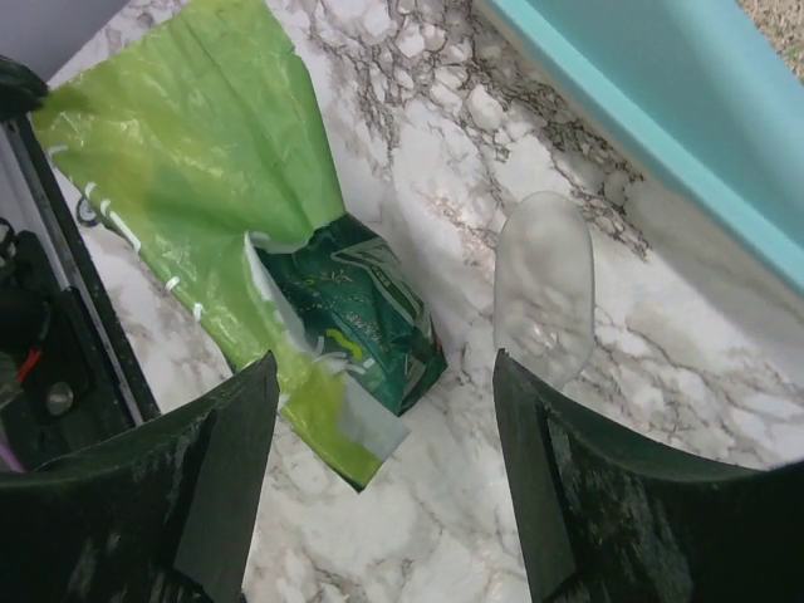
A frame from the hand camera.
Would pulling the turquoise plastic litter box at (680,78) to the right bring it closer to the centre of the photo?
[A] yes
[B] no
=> B
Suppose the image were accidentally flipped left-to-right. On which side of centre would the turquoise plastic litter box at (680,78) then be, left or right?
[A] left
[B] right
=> A
